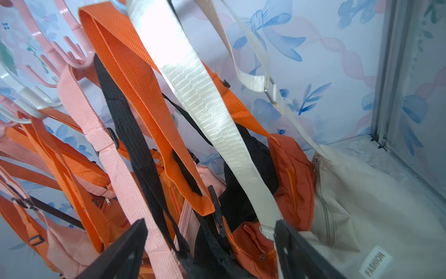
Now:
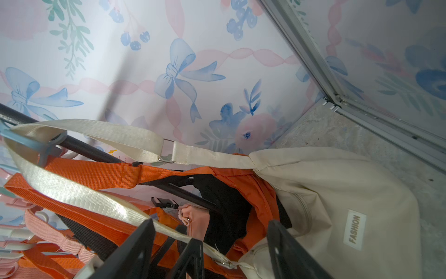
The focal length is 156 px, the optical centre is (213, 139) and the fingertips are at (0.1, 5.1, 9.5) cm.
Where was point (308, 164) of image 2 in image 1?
[381, 184]
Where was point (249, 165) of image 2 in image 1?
[320, 154]
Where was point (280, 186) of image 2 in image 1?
[323, 192]
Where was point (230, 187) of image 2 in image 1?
[276, 167]
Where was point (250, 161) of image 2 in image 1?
[322, 151]
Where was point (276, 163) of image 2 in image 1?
[351, 166]
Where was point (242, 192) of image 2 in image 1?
[295, 177]
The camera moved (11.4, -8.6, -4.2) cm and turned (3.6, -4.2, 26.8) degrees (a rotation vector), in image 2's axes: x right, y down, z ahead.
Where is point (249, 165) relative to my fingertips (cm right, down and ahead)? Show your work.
In image 1: (320, 154)
Lens distortion: small
Corrected for the turn = (320, 154) rotated by (-3.6, 4.2, -26.8) degrees = (334, 109)
Disparity in x = 334 - 249 = 85 px
Pixels from centre = 334 - 213 = 121 px
Depth = (focal length × move right - pixels from centre × move ahead) / disparity = (156 × 11.4 - 121 × (-4.2)) / 85 = (1778.4 - (-508.2)) / 85 = 2286.6 / 85 = 26.9 cm
Right of the camera ≈ 6.3 cm
Down from the camera ≈ 4.2 cm
From the fingertips = (right, down, depth) - fingertips = (6.3, 4.2, 26.9) - (0.1, 5.1, 9.5) = (6.2, -0.9, 17.4) cm
Between the fingers? no
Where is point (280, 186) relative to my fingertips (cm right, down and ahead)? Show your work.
In image 1: (323, 192)
Lens distortion: small
Corrected for the turn = (323, 192) rotated by (-3.6, 4.2, -26.8) degrees = (358, 144)
Disparity in x = 358 - 280 = 78 px
Pixels from centre = 358 - 213 = 145 px
Depth = (focal length × move right - pixels from centre × move ahead) / disparity = (156 × 11.4 - 145 × (-4.2)) / 78 = (1778.4 - (-609)) / 78 = 2387.4 / 78 = 30.6 cm
Right of the camera ≈ 13.3 cm
Down from the camera ≈ 8.6 cm
From the fingertips = (right, down, depth) - fingertips = (13.3, 8.6, 30.6) - (0.1, 5.1, 9.5) = (13.2, 3.5, 21.1) cm
Between the fingers? no
